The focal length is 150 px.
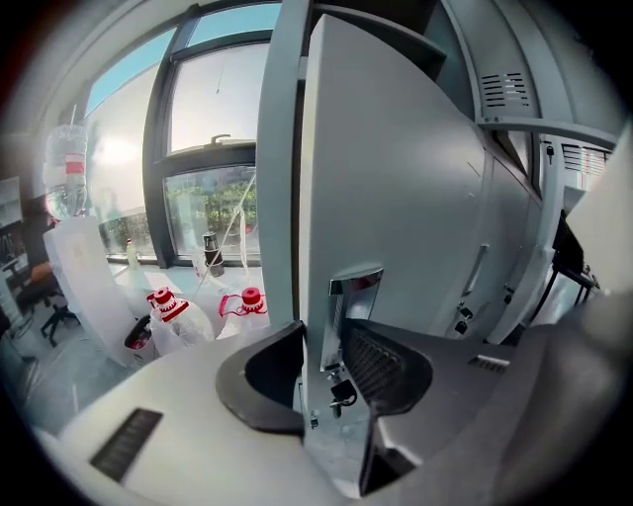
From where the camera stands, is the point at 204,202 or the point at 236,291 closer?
the point at 236,291

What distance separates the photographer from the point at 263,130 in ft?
0.320

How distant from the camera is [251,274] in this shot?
84.4 cm

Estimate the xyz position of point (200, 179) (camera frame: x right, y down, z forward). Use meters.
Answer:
(-0.738, -0.440, 0.738)

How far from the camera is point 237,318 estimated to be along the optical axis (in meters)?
0.456

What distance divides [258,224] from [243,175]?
853mm

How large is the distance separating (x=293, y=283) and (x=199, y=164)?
98.8 centimetres

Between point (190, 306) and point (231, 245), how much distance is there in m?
0.575

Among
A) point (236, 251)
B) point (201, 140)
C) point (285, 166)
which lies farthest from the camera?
point (236, 251)

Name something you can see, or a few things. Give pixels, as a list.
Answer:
- small key [343, 391]

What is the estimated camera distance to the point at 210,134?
617 millimetres

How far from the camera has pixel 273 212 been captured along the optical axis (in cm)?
12.6

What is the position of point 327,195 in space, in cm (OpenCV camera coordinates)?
(0.5, -2.9, 7.6)

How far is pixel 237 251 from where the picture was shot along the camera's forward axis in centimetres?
98.8

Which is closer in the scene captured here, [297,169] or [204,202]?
[297,169]

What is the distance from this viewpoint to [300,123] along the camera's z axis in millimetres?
110

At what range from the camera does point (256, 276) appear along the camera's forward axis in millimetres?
828

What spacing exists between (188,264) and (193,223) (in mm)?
295
